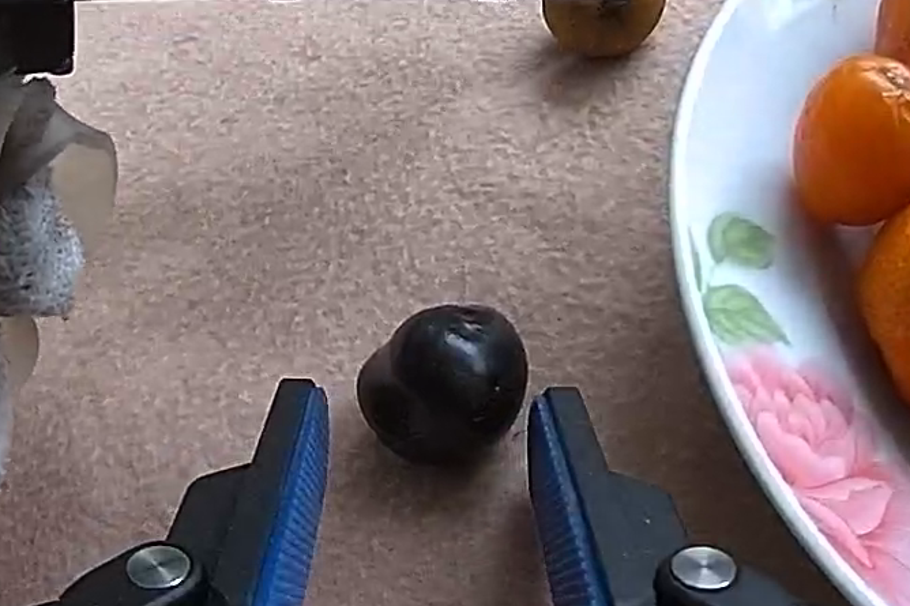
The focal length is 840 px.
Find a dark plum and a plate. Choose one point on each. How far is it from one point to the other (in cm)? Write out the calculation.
Dark plum: pixel (442, 381), depth ≈ 12.3 cm
Plate: pixel (740, 209), depth ≈ 12.6 cm
Difference in the image plane ≈ 5.4 cm
Depth difference = 12.6 − 12.3 = 0.3 cm
Distance = √(difference in the image plane² + depth difference²) = √(5.4² + 0.3²) = 5.4 cm
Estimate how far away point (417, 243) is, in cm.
16.9
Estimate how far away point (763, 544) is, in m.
0.117
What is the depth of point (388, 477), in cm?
13.8
